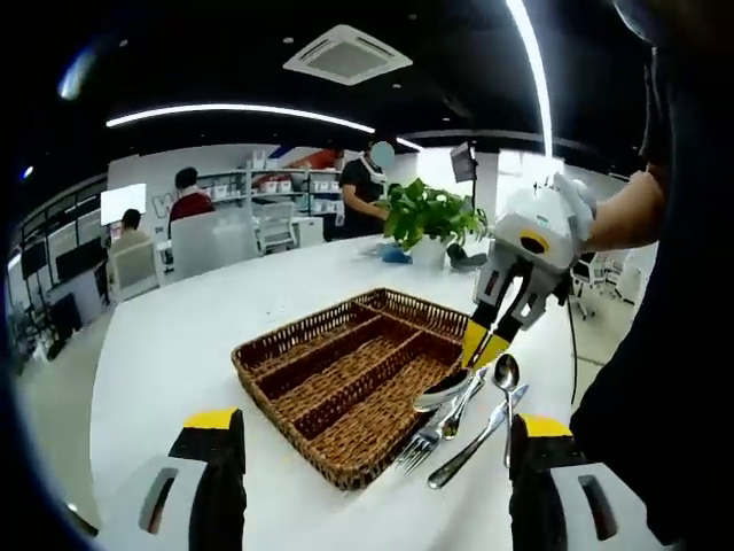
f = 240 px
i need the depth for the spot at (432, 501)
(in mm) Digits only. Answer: 169
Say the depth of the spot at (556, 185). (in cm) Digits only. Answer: 14.9
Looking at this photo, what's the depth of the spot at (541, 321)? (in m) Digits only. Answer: 0.509
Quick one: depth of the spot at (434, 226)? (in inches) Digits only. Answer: 30.3
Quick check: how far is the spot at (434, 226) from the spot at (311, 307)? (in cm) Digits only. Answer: 48.0
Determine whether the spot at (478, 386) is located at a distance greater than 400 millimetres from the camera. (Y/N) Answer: N
